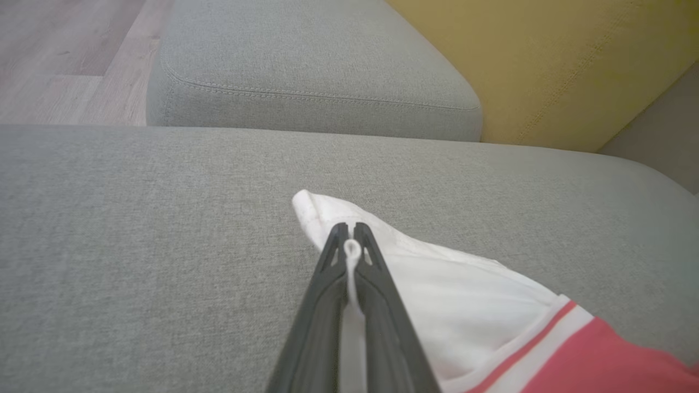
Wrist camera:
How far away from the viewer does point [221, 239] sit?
14.8cm

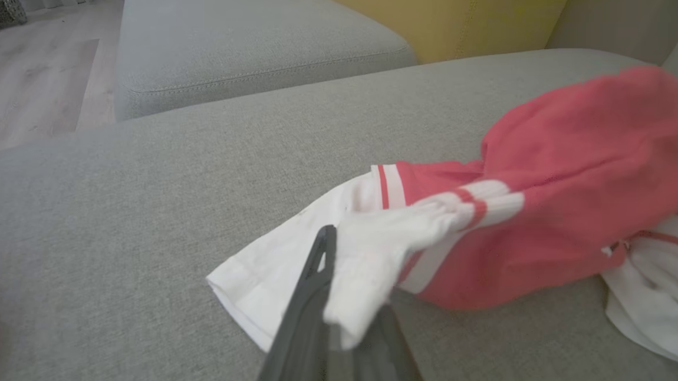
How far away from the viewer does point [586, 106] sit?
10.6cm

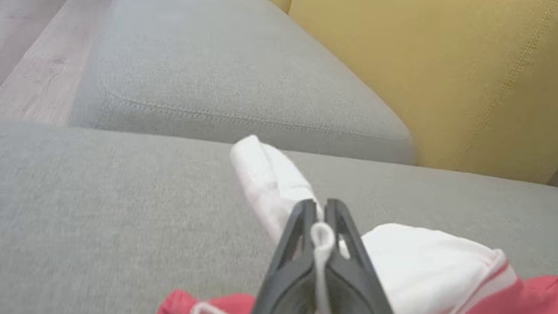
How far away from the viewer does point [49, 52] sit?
139.9cm

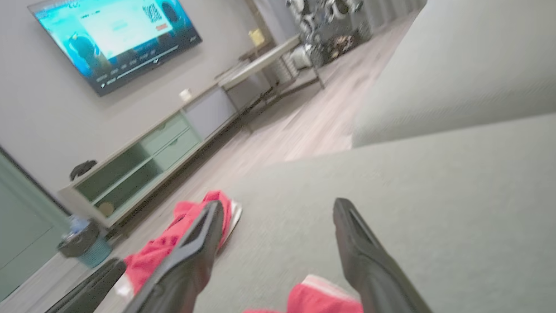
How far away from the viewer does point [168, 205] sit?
201.4cm

